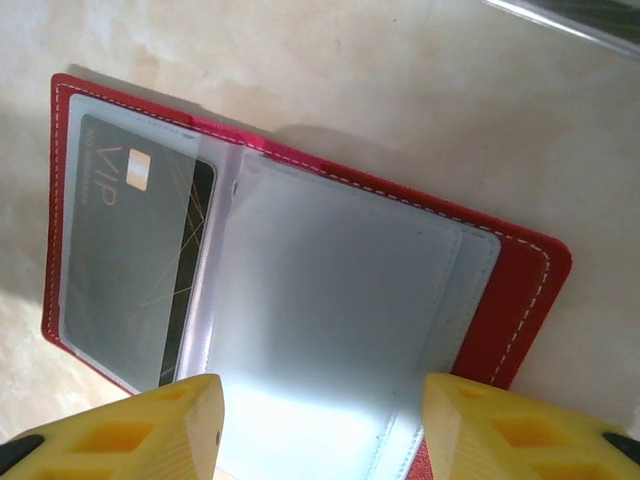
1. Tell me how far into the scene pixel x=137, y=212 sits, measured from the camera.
0.126 m
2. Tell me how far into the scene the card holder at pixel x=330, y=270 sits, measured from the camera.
0.102 m
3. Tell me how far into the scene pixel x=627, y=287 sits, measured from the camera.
0.079 m
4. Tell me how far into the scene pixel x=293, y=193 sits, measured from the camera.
0.103 m
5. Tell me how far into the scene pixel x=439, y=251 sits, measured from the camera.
0.090 m
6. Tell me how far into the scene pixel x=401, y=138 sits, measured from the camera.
0.092 m
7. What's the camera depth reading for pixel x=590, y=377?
0.086 m
